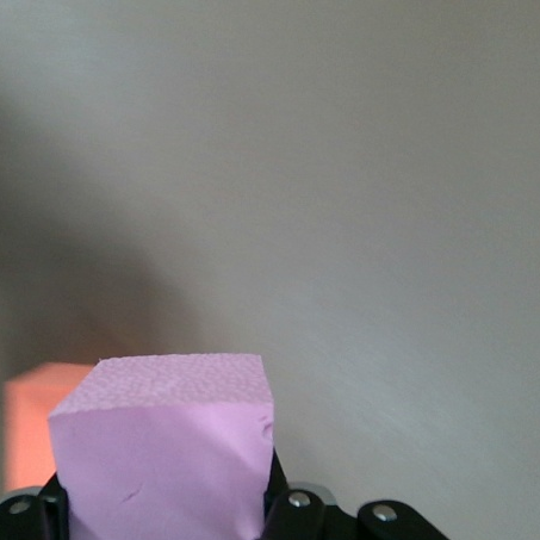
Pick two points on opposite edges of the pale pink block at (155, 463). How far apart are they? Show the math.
True size ≈ 5.6 cm
Edges: (56, 463), (270, 463)
Apparent size = 270 − 56 = 214 px
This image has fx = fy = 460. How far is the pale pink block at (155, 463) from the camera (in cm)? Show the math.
Depth = focal length × true size ÷ apparent size = 460 × 5.6 ÷ 214 = 12.0 cm
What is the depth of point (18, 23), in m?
0.29
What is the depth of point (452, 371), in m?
0.28
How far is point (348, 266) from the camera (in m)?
0.28
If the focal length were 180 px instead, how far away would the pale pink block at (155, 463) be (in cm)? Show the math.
Depth = focal length × true size ÷ apparent size = 180 × 5.6 ÷ 214 = 4.7 cm
